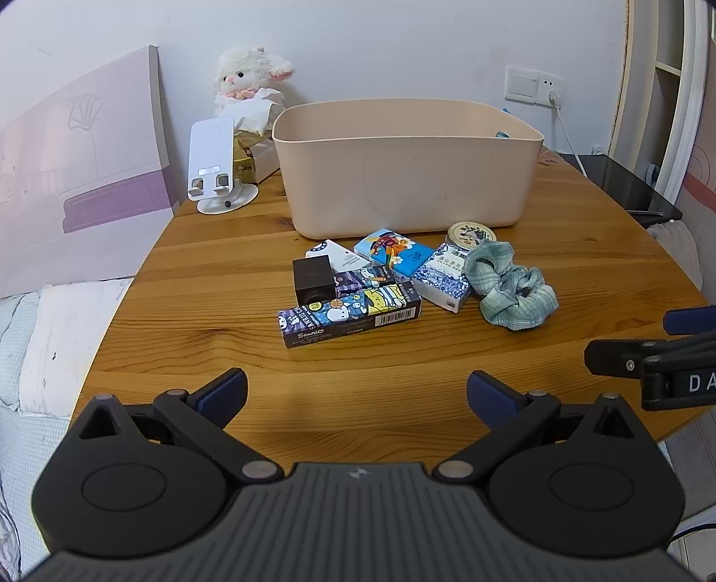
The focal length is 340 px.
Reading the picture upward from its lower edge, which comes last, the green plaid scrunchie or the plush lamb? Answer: the plush lamb
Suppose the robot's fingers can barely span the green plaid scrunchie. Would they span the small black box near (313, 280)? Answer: yes
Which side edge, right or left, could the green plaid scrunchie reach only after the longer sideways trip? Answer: left
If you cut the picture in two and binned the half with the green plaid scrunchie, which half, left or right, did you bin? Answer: right
